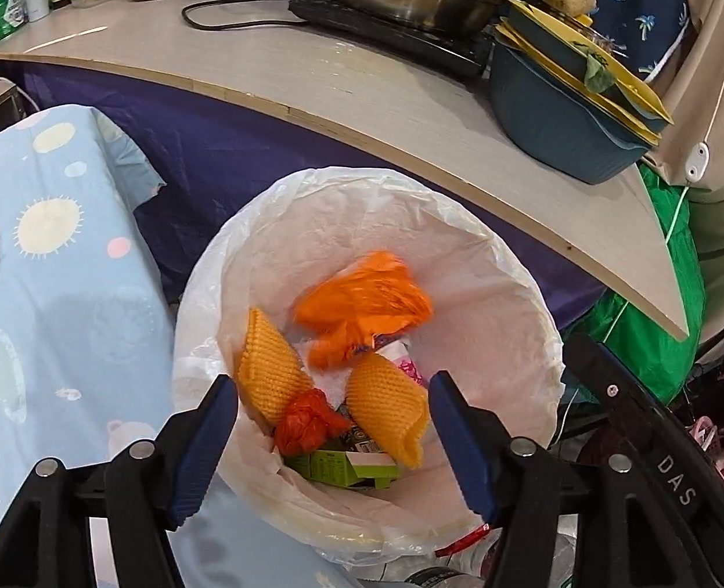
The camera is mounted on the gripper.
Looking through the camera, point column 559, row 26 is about 13 in away.
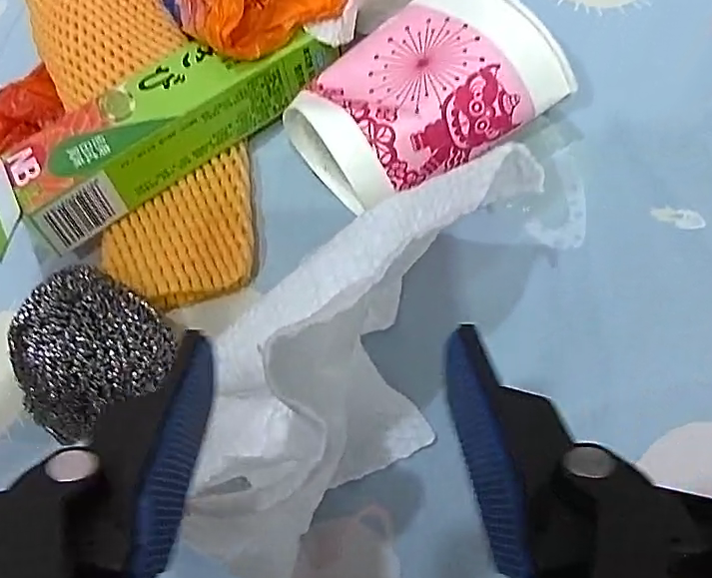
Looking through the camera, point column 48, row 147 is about 9 in away.
